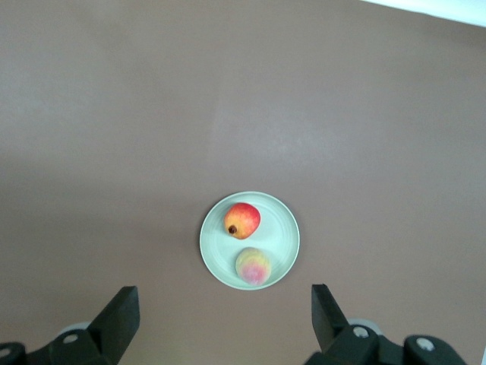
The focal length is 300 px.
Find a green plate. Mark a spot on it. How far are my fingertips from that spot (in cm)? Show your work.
Where the fingertips would meet: at (225, 290), depth ~ 16.4 cm
Green plate: at (276, 236), depth ~ 68.3 cm
Forward = object depth - fingertip depth = 68.3 - 16.4 = 51.9 cm
Right of the fingertips ~ 8.3 cm
Down from the fingertips ~ 6.2 cm
Total distance = sqrt(forward**2 + right**2 + down**2) = sqrt(51.9**2 + 8.3**2 + 6.2**2) = 52.9 cm
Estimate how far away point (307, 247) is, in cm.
69.2
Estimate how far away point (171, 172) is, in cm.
66.9
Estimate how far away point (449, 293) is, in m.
0.711
